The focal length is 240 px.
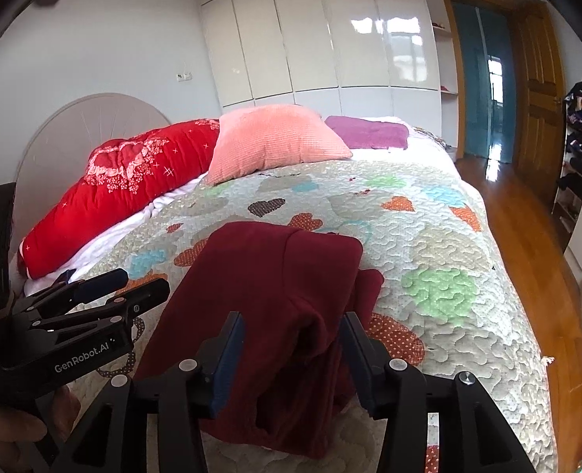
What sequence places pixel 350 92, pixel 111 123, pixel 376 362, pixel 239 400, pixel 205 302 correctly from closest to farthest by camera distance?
pixel 376 362 → pixel 239 400 → pixel 205 302 → pixel 111 123 → pixel 350 92

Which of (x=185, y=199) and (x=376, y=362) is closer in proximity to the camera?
(x=376, y=362)

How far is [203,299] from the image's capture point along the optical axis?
8.72 inches

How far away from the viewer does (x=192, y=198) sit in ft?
2.105

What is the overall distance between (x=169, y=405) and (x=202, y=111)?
252.5 centimetres

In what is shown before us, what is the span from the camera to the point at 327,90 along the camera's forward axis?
1.801m

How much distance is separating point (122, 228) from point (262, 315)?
0.620 meters

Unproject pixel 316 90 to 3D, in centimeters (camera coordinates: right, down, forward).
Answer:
(22.7, -128.0, 183.7)

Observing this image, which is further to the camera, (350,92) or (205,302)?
(350,92)

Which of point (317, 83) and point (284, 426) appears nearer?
point (284, 426)

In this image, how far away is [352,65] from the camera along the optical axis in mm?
1588

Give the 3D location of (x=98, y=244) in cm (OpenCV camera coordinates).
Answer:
(-55.1, 1.0, 53.5)

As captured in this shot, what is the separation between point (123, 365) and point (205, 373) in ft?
0.834

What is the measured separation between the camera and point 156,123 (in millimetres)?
1579

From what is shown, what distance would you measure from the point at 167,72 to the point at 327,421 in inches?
93.50

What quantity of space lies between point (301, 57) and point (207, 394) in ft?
7.543

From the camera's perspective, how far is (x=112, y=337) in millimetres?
88

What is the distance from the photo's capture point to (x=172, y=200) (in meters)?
0.676

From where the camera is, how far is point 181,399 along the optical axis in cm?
5.5

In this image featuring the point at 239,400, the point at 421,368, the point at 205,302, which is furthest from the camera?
the point at 205,302

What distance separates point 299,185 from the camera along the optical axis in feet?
1.816

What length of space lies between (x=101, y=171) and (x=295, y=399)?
0.793 meters

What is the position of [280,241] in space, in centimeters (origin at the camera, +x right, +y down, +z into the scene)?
(-1.2, 0.6, 26.7)
